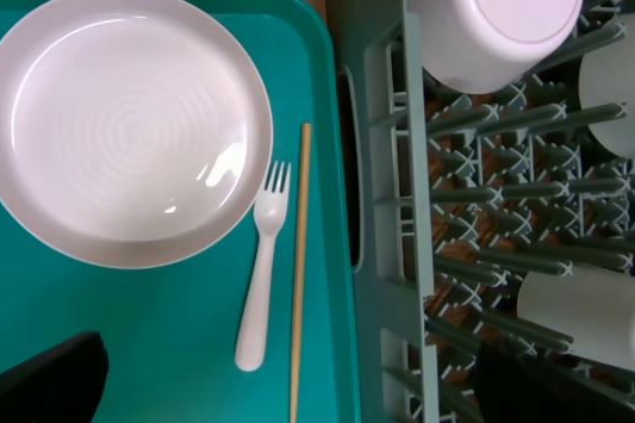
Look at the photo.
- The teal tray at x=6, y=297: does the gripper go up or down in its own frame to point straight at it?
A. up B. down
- B.
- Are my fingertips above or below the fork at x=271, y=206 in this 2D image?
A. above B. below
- B.
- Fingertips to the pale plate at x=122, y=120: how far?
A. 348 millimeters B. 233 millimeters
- B.
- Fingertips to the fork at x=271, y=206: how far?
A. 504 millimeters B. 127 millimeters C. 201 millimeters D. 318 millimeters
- C.
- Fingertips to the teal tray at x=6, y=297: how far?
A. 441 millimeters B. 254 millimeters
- B.
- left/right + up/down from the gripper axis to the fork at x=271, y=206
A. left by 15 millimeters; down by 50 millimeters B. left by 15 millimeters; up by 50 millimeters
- A.
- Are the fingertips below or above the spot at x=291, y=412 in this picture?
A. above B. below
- A.
